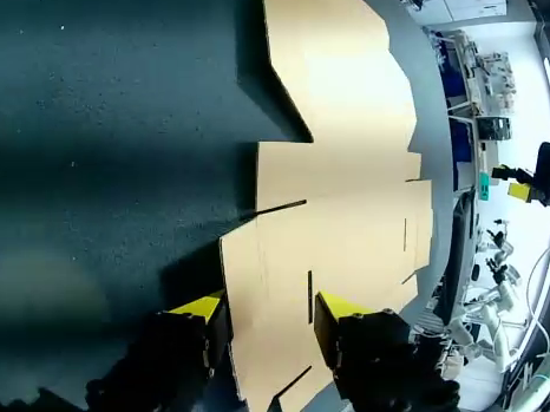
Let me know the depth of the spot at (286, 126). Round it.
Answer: 0.15m
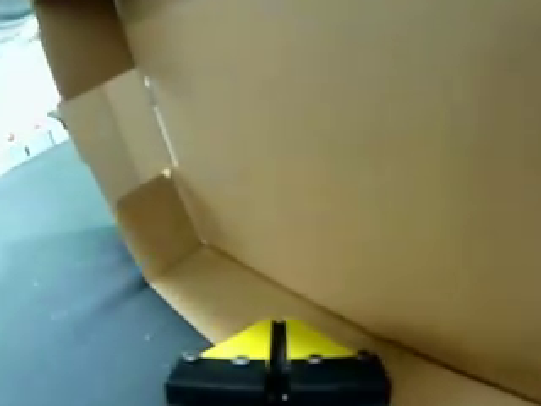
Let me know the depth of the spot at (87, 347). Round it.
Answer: 0.13m
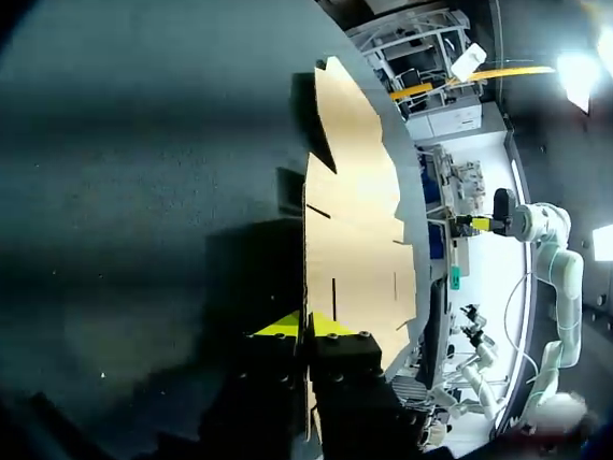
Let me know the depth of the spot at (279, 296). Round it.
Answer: 0.13m
